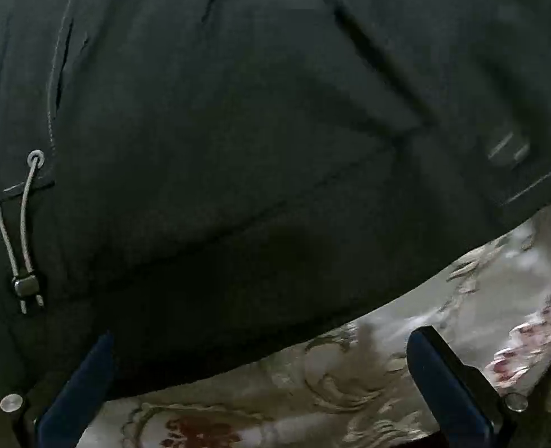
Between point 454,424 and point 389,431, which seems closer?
point 454,424

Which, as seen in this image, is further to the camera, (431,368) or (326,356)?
(326,356)

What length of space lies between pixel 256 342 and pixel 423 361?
62 millimetres

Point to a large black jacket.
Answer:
(269, 75)

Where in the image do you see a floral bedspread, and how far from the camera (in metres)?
[213,436], 0.133 metres

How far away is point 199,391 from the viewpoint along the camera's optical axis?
5.09 inches

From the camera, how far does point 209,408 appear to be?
131 mm

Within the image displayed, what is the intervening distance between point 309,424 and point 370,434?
37mm

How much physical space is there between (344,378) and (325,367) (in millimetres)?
10

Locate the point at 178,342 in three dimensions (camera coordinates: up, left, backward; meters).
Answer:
(-0.046, 0.037, -0.125)

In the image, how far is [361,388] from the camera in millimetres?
133

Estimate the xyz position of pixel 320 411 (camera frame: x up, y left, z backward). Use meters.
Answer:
(-0.081, -0.020, -0.135)

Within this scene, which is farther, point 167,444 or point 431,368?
point 167,444

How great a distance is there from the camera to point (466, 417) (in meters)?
0.065

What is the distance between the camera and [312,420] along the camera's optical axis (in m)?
0.135

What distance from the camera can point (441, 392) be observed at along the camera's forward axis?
82mm

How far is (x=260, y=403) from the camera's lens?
0.132 metres

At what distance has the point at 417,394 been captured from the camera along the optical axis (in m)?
0.138
